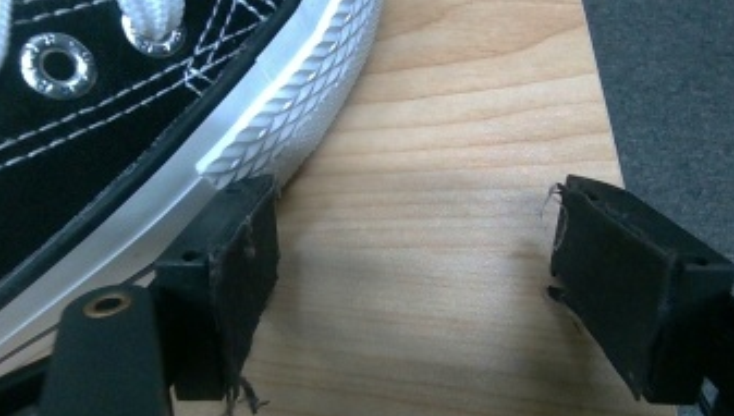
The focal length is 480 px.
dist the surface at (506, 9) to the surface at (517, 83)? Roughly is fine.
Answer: 3 centimetres.
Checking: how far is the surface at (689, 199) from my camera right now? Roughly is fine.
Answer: 80 centimetres.
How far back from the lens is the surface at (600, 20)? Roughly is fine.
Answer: 99 centimetres.
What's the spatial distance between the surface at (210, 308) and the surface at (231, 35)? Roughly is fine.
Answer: 7 centimetres.
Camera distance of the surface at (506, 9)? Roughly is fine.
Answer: 15 centimetres.
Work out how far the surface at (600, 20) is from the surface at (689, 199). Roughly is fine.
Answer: 43 centimetres.
